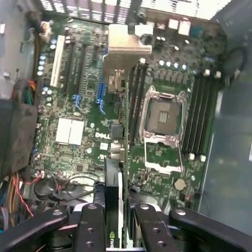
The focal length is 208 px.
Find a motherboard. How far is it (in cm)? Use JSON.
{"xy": [79, 130], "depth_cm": 35.6}
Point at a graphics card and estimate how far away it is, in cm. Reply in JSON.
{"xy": [113, 204], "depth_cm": 13.2}
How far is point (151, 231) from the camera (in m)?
0.08
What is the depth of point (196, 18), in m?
0.33
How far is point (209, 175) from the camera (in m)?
0.35
